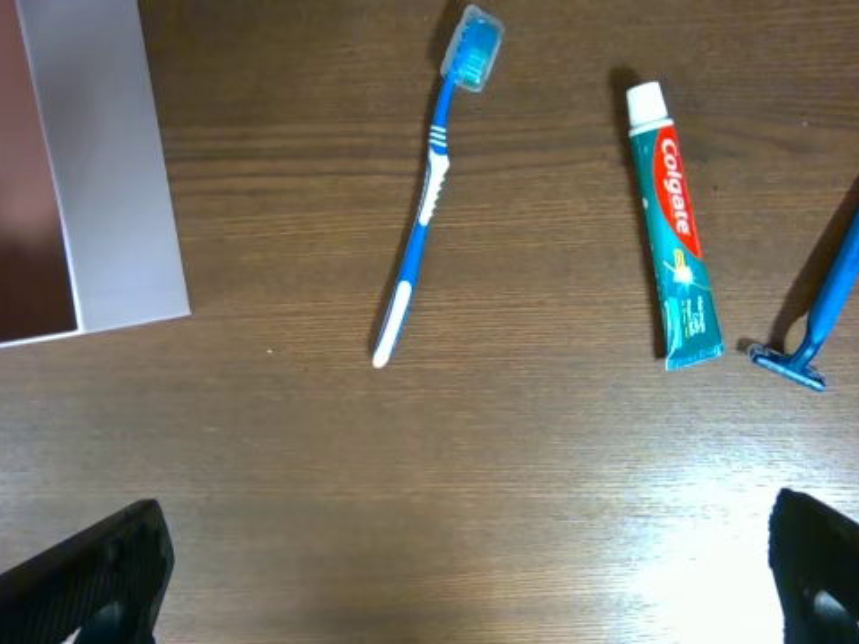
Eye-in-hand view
how long the toothpaste tube at (x=677, y=251) is?
14.5 cm
Give your best guess for how wide the toothpaste tube at (x=677, y=251) is.
2.2 cm
Could you work out the distance between the toothpaste tube at (x=677, y=251) and the blue toothbrush at (x=471, y=56)?
14.4 cm
